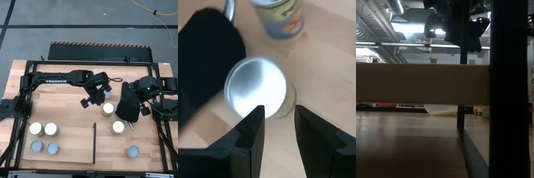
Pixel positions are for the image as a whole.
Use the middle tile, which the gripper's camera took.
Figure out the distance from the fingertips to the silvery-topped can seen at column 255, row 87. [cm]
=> 7.2 cm
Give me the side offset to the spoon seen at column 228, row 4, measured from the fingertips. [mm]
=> 72 mm to the left
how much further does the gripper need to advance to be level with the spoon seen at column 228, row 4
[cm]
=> 25.6 cm
